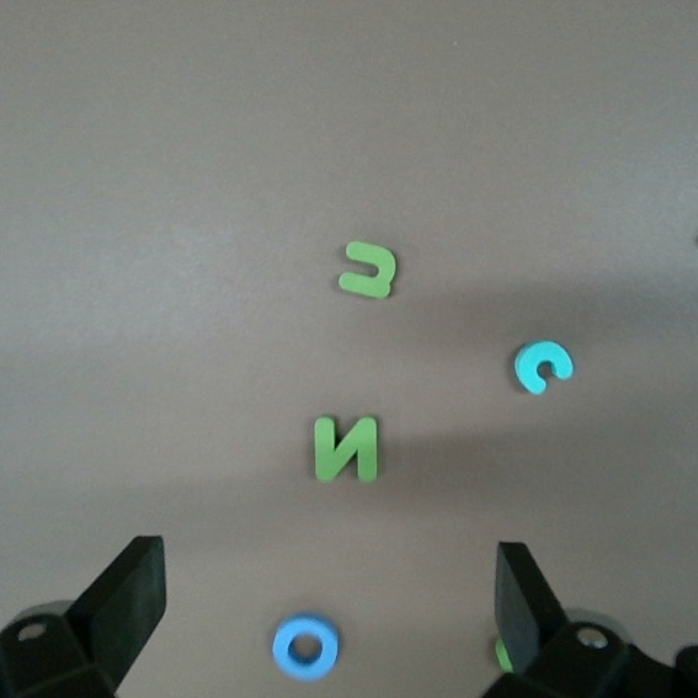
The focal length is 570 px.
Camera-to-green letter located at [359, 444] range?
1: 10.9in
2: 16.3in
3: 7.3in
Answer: 1
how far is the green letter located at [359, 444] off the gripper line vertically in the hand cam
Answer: 0.3in up
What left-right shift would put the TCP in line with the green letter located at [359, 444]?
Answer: 0.3in to the right
